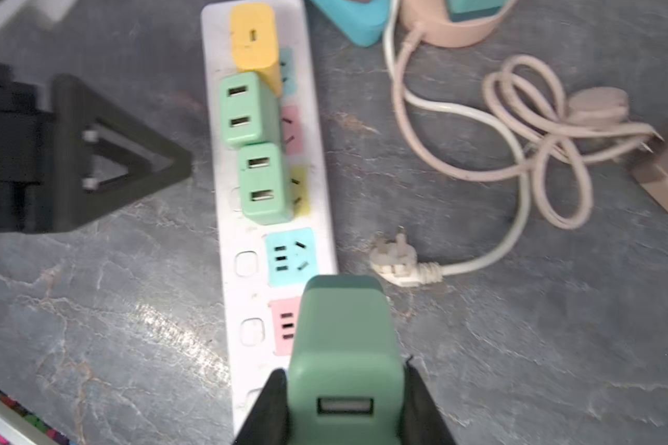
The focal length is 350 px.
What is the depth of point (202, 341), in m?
0.260
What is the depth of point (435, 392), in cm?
25.6
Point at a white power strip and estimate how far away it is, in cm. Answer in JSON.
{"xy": [271, 257], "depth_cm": 24.1}
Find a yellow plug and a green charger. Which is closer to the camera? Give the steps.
Yellow plug: pixel (251, 23), depth ≈ 22.0 cm
Green charger: pixel (344, 374), depth ≈ 7.9 cm
Comparison: 7.9 < 22.0
Closer: green charger
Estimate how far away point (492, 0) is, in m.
0.242
